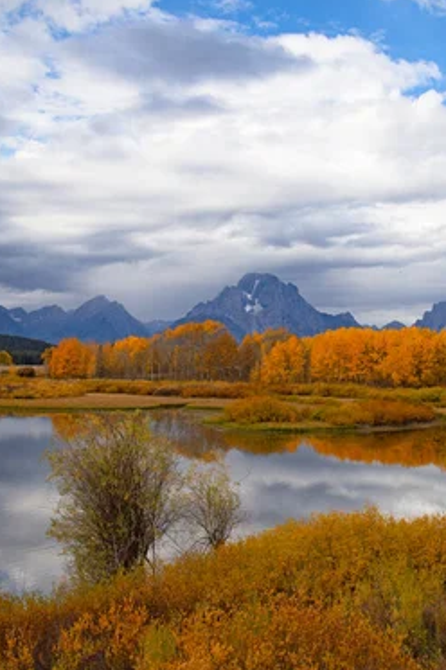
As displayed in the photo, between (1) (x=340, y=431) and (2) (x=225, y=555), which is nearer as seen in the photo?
(2) (x=225, y=555)

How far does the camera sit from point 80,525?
16771 mm

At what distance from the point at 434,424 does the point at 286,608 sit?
55.9 metres

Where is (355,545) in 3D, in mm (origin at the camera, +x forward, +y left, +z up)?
(15893, -3005, -4798)

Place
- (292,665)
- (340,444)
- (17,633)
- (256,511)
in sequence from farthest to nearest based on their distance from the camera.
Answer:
(340,444) > (256,511) > (17,633) > (292,665)

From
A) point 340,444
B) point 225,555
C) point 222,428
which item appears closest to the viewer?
point 225,555

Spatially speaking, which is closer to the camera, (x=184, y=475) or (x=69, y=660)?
(x=69, y=660)

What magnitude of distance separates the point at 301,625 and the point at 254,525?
14705mm

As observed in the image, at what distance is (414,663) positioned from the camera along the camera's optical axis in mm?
8384

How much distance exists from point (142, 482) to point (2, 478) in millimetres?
20237

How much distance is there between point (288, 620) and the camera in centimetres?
990

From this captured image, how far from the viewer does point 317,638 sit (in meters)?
9.24

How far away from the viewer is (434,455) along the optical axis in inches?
1720

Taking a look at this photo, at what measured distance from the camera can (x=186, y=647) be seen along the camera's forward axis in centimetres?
903

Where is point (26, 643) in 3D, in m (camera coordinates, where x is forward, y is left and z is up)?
(10.14, 2.73, -4.34)

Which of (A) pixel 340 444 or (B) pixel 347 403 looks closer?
(A) pixel 340 444

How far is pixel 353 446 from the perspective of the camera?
160ft

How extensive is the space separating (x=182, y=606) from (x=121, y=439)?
5.87 m

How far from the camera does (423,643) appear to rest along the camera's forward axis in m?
10.3

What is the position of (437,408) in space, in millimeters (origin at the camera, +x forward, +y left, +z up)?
(73156, -22709, -7946)

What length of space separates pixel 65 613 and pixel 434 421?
191 ft

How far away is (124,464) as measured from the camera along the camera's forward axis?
1695 cm

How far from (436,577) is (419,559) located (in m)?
1.69
